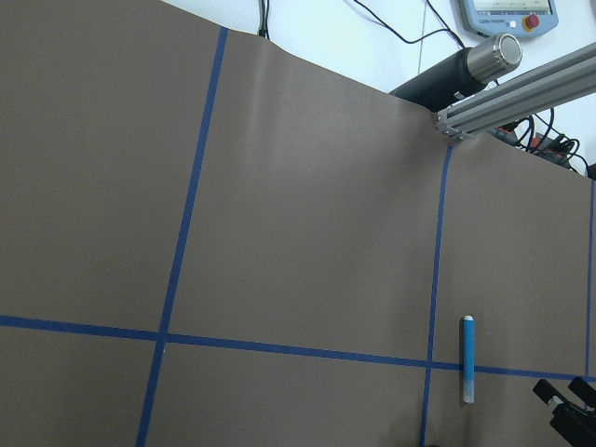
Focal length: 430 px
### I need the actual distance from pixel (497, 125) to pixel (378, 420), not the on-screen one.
47.5 cm

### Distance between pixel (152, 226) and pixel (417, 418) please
47.3 cm

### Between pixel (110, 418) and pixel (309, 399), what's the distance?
24.3 cm

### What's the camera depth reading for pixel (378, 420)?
61.5 cm

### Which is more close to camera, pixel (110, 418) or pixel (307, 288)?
pixel (110, 418)

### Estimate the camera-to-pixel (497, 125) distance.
66.4 cm

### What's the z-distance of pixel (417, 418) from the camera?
64.4 cm

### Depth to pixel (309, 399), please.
57.2 cm

